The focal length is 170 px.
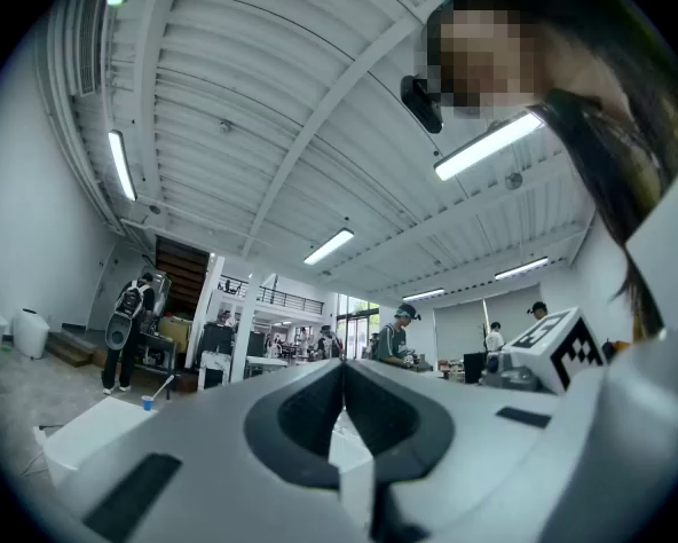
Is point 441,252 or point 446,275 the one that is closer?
point 441,252

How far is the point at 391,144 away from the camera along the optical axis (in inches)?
53.02

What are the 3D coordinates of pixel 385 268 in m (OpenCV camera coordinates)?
(0.992, -0.063, 3.615)

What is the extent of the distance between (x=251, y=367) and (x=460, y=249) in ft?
14.191

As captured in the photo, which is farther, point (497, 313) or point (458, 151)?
point (497, 313)

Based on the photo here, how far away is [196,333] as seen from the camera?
256.0 centimetres

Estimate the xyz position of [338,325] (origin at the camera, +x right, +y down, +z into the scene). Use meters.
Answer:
(-0.021, 1.574, 4.837)

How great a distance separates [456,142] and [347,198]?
4.308 ft

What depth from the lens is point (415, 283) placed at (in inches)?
157.18

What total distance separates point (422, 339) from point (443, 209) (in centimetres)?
406.4

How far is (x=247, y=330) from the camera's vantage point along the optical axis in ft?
9.461

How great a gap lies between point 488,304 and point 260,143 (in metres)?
6.003

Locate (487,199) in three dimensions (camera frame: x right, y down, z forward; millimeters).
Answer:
(1728, -849, 1558)

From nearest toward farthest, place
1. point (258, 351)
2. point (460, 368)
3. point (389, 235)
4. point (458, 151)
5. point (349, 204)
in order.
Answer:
point (458, 151) < point (349, 204) < point (389, 235) < point (258, 351) < point (460, 368)

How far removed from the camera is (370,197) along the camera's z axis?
1970 mm

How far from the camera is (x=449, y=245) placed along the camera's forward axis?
8.765ft

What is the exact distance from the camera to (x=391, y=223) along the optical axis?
7.763 ft

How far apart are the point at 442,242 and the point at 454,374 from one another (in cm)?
201.8

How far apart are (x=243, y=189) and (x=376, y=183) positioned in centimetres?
162.2

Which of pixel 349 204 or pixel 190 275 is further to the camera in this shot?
pixel 190 275

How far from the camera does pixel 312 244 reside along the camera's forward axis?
3009 millimetres

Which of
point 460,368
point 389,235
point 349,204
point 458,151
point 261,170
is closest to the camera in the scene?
point 458,151

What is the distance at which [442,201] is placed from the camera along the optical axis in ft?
6.084
